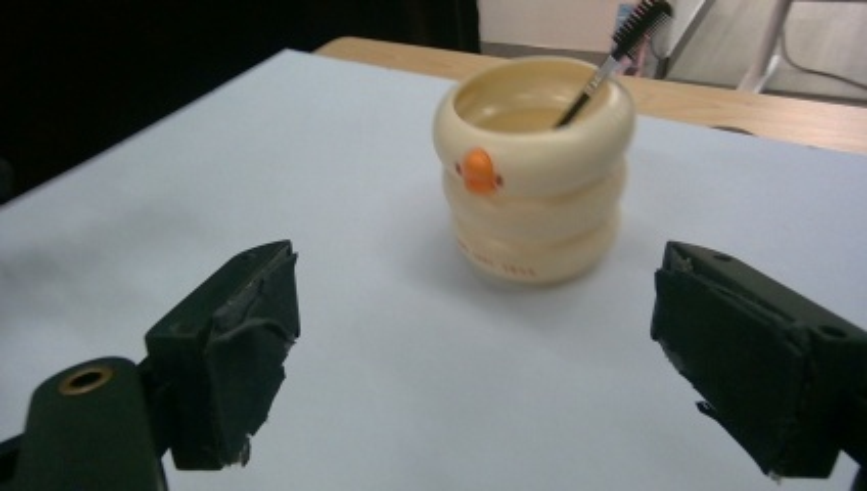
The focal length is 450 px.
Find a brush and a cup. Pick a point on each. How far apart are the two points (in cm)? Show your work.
Brush: at (639, 21), depth: about 20.4 cm
Cup: at (534, 174), depth: about 20.0 cm
Difference in the image plane: about 8.7 cm
Depth difference = 20.4 - 20.0 = 0.4 cm
Straight-line distance = sqrt(difference in the image plane^2 + depth difference^2) = sqrt(8.7^2 + 0.4^2) = 8.7 cm
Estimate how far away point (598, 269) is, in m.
0.265
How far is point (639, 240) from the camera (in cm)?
27.3
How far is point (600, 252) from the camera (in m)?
0.252
